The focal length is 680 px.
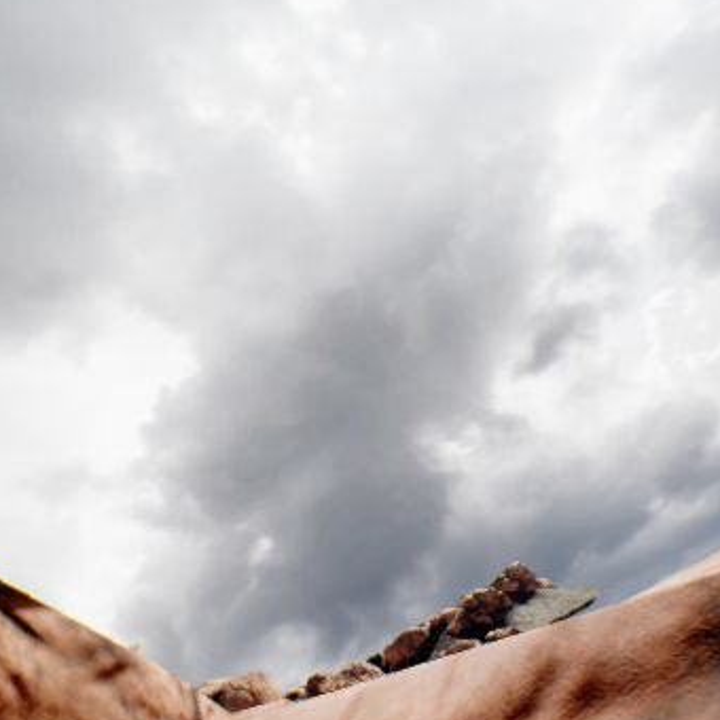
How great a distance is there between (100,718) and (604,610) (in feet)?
19.8

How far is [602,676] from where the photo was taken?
3.18 meters

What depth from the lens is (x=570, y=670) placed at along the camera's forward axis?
133 inches

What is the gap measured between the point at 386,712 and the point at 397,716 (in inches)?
5.7

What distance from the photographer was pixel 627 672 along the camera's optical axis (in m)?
3.09

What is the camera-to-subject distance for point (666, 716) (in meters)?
2.70

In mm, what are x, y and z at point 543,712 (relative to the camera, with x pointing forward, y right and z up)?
(3196, 869, -1687)

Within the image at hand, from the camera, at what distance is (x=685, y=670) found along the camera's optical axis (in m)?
2.88

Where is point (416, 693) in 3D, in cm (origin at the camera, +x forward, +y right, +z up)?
(412, 34, -206)

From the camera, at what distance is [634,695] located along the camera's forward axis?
2.92 meters

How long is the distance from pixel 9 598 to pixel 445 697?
19.1 feet

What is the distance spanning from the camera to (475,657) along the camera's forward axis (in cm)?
408

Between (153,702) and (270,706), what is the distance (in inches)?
833

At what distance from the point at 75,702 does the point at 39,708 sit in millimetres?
514

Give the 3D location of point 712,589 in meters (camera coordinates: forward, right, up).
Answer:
(3.28, 1.70, -1.12)

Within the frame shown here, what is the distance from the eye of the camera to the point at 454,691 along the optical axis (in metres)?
3.87

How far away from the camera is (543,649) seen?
12.2 feet

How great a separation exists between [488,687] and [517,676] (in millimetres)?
192
